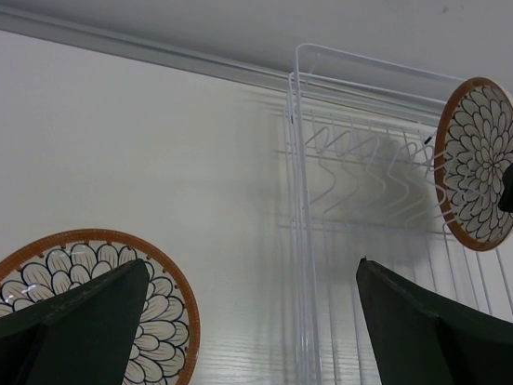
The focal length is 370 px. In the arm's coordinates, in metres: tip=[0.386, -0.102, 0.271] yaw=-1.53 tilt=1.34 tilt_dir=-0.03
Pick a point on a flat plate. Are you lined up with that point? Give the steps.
Flat plate: at (68, 270)
Spot straight below the gripper: (189, 345)
Gap right in the image ≈ -0.123 m
Gap up in the image ≈ 0.069 m
Image right, in the arm's axes = (cos(yaw), sin(yaw)) = (cos(-1.53), sin(-1.53)) = (0.041, -0.999)
Image up, in the arm's axes = (-sin(yaw), cos(yaw)) = (0.999, 0.041)
Move = gap right * image right + gap up * image up = -0.123 * (0.041, -0.999) + 0.069 * (0.999, 0.041) = (0.064, 0.126) m
Goal = tip + move = (0.386, -0.102) + (0.064, 0.126) = (0.450, 0.024) m
Distance to move = sqrt(0.064^2 + 0.126^2) = 0.141 m
Lined up (within 0.02 m)? 0.141 >= 0.02, so no
